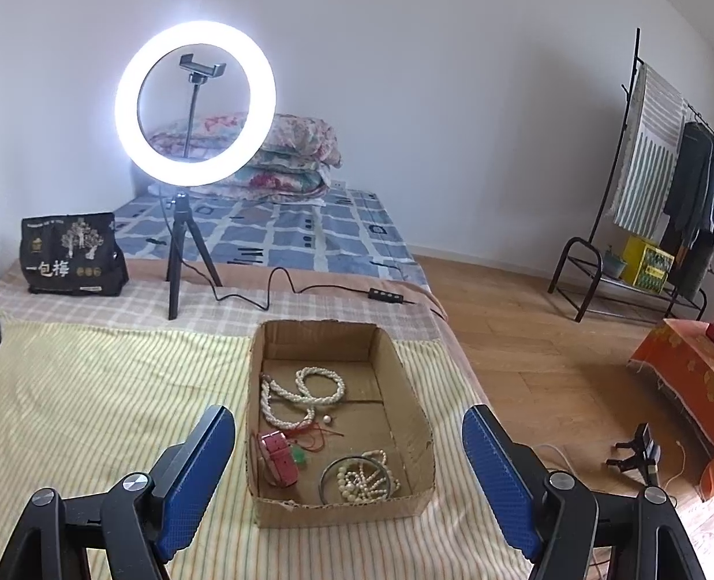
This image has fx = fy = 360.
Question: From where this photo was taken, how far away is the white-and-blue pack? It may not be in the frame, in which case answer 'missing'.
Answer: missing

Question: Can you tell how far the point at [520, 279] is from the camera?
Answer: That's 195.5 cm.

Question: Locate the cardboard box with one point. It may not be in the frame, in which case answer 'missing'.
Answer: [399, 412]

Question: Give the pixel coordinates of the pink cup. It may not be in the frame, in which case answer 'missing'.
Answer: missing

